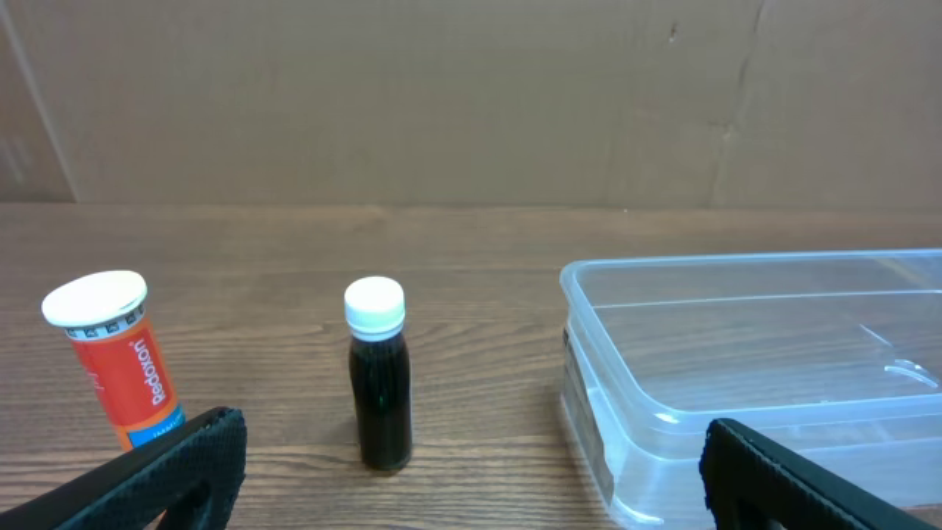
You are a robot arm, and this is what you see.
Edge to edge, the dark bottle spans 1.2in.
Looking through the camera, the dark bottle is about 9.3in away.
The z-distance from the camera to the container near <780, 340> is 14.2in.
